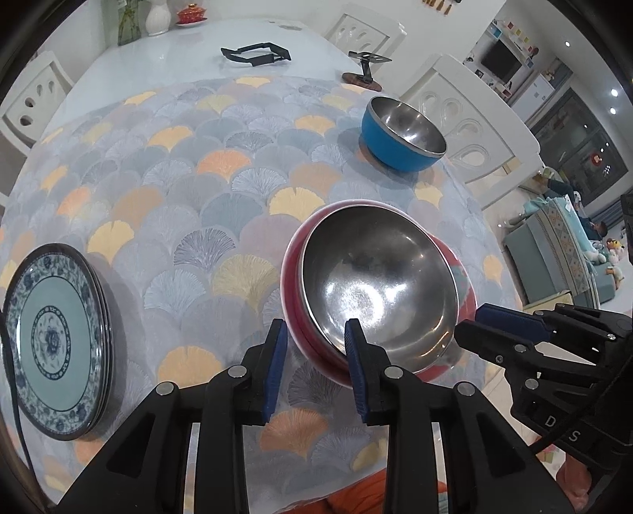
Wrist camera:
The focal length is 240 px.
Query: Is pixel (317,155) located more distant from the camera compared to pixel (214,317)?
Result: Yep
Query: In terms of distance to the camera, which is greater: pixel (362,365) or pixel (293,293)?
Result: Pixel (293,293)
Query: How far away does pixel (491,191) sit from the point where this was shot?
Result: Approximately 36.2 cm
